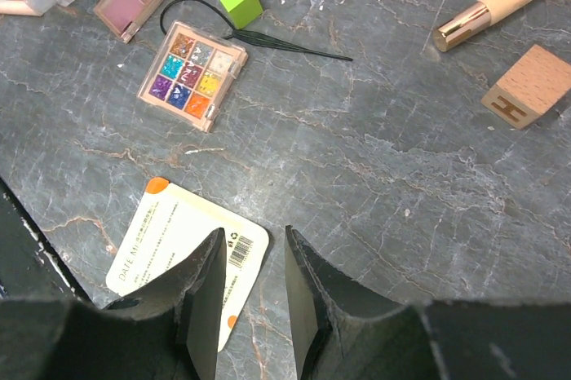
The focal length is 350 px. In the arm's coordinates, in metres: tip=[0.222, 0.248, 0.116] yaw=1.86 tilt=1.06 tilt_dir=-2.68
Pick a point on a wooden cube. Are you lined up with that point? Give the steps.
Wooden cube: at (542, 77)
Spot straight below the gripper: (298, 241)
Offset right in the picture ≈ 0.143 m
Offset up in the picture ≈ 0.088 m
Picture right, in the arm's axes = (cos(yaw), sin(yaw)) = (cos(1.86), sin(1.86)) = (-0.285, 0.958)
Picture up, in the arm's axes = (-sin(yaw), cos(yaw)) = (-0.958, -0.285)
Move = offset right · picture right + offset up · picture up = 0.143 · (-0.285, 0.958) + 0.088 · (-0.958, -0.285) = (-0.125, 0.112) m
New position = tip + move = (0.222, 0.248) + (-0.125, 0.112) = (0.097, 0.360) m
Distance to move = √((-0.125)² + 0.112²) = 0.168 m
Lined up (within 0.02 m)? 0.168 ≥ 0.02, so no
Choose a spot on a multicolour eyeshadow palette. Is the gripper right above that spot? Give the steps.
Multicolour eyeshadow palette: at (198, 61)
Spot straight below the gripper: (298, 241)
Offset right in the picture ≈ -0.076 m
Offset up in the picture ≈ 0.143 m
Picture right, in the arm's axes = (cos(yaw), sin(yaw)) = (cos(1.86), sin(1.86)) = (-0.285, 0.958)
Picture up, in the arm's axes = (-sin(yaw), cos(yaw)) = (-0.958, -0.285)
Move = offset right · picture right + offset up · picture up = -0.076 · (-0.285, 0.958) + 0.143 · (-0.958, -0.285) = (-0.115, -0.114) m
New position = tip + move = (0.222, 0.248) + (-0.115, -0.114) = (0.107, 0.134) m
Distance to move = √((-0.115)² + (-0.114)²) = 0.162 m
Lined up (within 0.02 m)? 0.162 ≥ 0.02, so no
